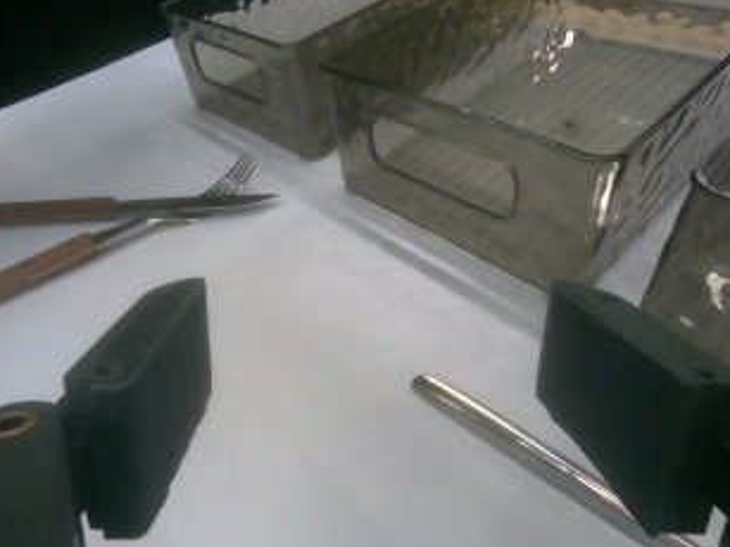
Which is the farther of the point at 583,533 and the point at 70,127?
the point at 70,127

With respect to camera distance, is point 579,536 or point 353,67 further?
point 353,67

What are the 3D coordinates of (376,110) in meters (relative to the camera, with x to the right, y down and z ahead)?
(0.005, -0.077, 0.247)

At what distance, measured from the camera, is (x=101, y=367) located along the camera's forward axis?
0.067 m

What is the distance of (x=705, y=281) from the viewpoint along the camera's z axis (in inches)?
7.09

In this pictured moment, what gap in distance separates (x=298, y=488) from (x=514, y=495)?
0.076 metres

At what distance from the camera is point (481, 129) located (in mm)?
209

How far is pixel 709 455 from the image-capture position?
71 mm

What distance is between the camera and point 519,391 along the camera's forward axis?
0.684ft

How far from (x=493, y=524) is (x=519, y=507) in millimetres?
11

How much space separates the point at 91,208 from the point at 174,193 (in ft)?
0.170

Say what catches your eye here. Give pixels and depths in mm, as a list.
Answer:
- white tabletop (300, 348): 233 mm
- metal utensil handle (526, 448): 191 mm

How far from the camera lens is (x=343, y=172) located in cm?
30.2

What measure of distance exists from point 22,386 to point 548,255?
0.807ft

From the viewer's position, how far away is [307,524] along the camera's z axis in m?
0.179

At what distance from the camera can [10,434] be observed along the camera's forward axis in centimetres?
5.9

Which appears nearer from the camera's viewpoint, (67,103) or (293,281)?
(293,281)

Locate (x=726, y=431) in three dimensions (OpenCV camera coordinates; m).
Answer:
(0.047, 0.021, 0.071)
